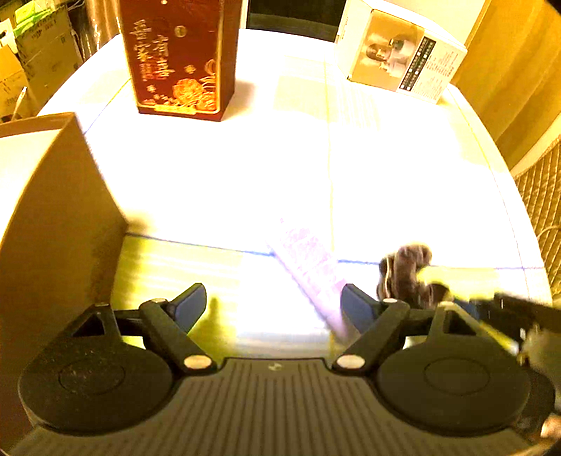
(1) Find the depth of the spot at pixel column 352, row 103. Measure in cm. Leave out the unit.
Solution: 32.6
